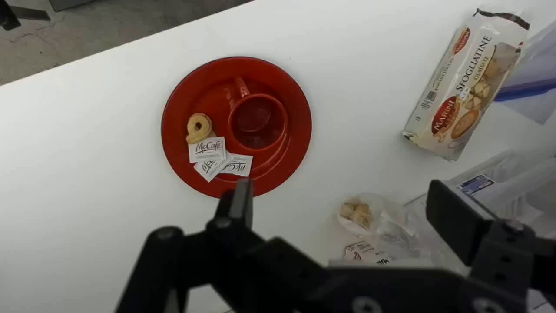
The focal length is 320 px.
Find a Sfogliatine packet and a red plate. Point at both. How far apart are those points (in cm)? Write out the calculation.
Sfogliatine packet: at (469, 87), depth ≈ 54.2 cm
Red plate: at (299, 113), depth ≈ 55.8 cm
Difference in the image plane ≈ 29.0 cm
Depth difference = 55.8 − 54.2 = 1.6 cm
Total distance = √(difference in the image plane² + depth difference²) = √(29.0² + 1.6²) = 29.0 cm
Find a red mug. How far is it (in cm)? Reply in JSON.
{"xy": [257, 121], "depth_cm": 55.2}
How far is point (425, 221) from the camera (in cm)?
60.7
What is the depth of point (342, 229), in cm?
69.2
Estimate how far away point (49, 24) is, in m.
1.185
